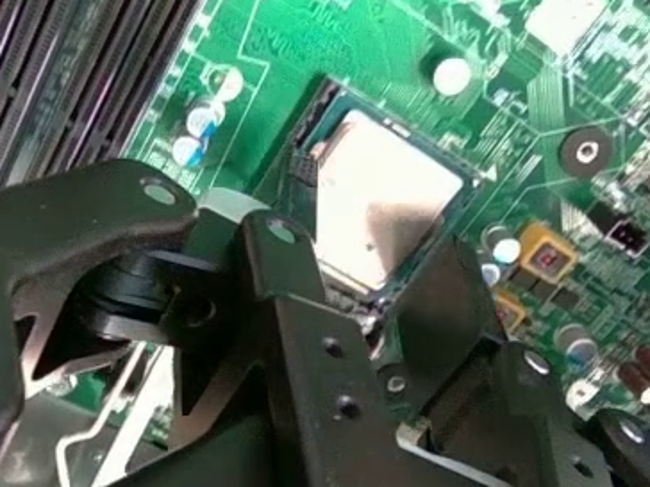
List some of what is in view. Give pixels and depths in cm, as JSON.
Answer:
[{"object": "cpu", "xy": [379, 195], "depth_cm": 15.8}]

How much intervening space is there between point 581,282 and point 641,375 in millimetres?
31

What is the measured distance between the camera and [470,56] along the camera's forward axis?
15.2 centimetres

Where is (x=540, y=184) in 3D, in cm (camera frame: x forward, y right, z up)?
(16.5, 5.0, 1.3)

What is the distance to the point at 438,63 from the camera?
0.15 metres

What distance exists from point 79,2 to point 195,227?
5.8 centimetres

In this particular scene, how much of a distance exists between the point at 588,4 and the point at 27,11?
0.11 m

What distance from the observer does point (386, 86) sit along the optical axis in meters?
0.15

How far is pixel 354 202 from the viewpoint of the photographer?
0.16 metres

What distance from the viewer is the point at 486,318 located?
128 millimetres

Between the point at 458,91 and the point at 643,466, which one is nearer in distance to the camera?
the point at 643,466

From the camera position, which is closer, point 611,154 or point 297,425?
point 297,425

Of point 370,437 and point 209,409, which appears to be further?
point 209,409

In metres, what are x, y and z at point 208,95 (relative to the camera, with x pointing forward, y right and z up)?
(0.153, -0.025, 0.031)

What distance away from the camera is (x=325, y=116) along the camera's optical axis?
6.02 inches

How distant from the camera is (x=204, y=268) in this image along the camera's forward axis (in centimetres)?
10.9

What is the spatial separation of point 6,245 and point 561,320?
140mm

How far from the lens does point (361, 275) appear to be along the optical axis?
0.17 meters
